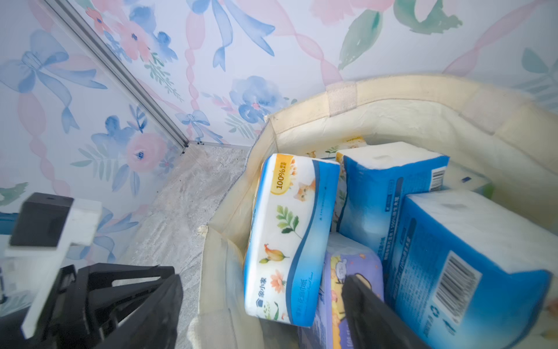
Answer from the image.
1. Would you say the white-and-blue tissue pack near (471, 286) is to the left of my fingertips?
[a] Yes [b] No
b
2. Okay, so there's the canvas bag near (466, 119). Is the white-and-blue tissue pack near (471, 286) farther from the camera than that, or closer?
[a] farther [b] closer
b
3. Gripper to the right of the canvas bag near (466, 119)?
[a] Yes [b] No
b
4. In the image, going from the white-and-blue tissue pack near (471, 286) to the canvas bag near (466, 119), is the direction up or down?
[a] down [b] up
b
